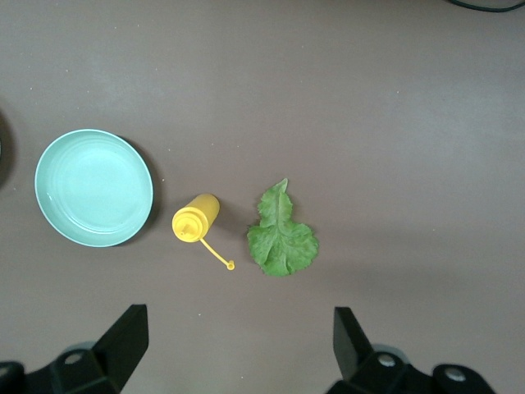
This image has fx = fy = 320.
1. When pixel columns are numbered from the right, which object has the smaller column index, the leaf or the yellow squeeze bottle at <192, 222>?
the leaf
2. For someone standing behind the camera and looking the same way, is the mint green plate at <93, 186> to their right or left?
left
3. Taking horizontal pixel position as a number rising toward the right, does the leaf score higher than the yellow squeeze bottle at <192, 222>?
yes
